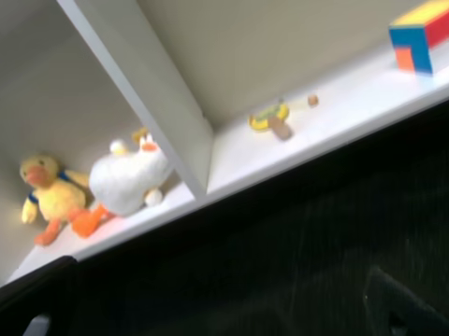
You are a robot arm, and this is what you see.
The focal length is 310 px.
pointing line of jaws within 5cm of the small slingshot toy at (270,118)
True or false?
False

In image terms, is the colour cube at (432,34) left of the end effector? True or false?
False

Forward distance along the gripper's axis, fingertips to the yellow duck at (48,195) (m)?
0.299m more.

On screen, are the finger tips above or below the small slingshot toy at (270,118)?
The finger tips appear below the small slingshot toy at (270,118) in the 2D image.

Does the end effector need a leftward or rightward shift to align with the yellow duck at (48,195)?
Pretty sure it's left.

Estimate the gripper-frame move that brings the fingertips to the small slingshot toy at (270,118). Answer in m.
The gripper should go 0.049m to the right, 0.049m down and 0.295m forward.

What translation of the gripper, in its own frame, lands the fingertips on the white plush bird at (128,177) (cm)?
The hand-frame displacement from the fingertips to the white plush bird at (128,177) is 11.6cm to the left, 9.7cm down and 22.6cm forward.

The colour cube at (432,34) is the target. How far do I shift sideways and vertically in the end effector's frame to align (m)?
The alignment correction needed for the colour cube at (432,34) in the tool frame is 0.180m to the right and 0.053m up.

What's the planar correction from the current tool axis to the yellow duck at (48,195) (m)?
The sideways and vertical offset from the gripper's axis to the yellow duck at (48,195) is 0.268m to the left and 0.171m down.

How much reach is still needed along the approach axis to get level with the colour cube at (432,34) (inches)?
9.0in from the fingertips.

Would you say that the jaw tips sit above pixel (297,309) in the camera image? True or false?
True.

